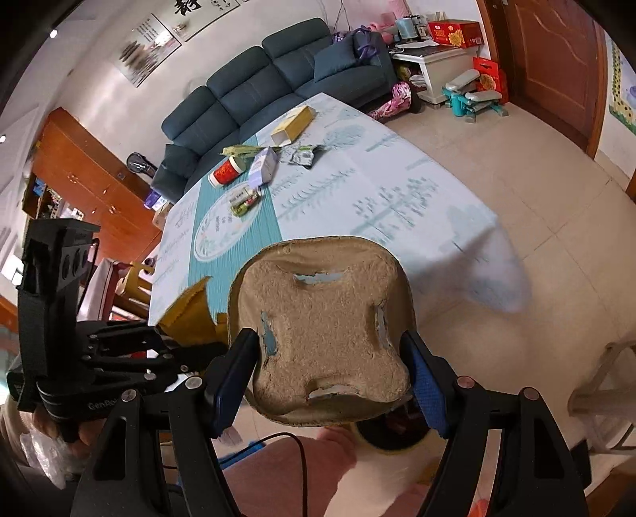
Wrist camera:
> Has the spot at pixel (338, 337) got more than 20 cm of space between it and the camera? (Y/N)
N
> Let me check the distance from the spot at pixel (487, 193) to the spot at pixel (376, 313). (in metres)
1.312 m
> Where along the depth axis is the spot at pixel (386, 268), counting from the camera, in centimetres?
10.8 cm
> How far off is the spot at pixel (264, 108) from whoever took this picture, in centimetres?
194.4 cm
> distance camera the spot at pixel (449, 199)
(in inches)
11.5 in
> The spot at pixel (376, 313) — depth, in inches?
4.1 in
